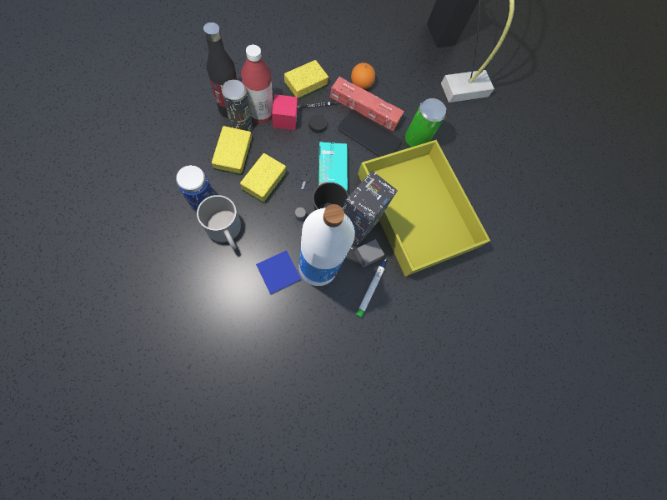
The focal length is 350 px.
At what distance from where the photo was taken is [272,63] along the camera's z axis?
96.1 centimetres

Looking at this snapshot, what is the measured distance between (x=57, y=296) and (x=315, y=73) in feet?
2.575

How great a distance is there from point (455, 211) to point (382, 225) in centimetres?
19.6

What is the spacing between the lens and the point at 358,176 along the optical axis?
890mm

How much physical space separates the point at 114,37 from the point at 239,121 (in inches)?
17.51

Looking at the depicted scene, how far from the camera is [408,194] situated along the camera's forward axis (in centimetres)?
88.7

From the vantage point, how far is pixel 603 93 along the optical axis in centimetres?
107.0

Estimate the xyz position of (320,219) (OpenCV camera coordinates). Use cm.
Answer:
(-2.0, -4.6, 54.0)

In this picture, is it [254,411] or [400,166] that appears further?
[400,166]

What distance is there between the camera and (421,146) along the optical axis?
2.870 ft

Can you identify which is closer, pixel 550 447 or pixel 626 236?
pixel 550 447

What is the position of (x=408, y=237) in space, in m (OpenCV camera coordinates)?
(0.182, -0.031, 0.853)

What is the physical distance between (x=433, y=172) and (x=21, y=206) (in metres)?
0.956

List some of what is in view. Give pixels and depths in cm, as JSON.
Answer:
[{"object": "mug", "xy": [219, 217], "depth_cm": 81.2}, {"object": "sponge", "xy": [232, 150], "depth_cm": 83.6}, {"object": "block", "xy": [284, 112], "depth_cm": 85.4}, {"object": "marker", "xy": [371, 290], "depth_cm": 79.2}]

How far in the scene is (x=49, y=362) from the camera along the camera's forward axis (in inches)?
27.17

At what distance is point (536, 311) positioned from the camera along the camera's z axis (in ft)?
2.750

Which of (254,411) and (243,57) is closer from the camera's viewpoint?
(254,411)

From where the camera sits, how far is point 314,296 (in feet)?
2.585
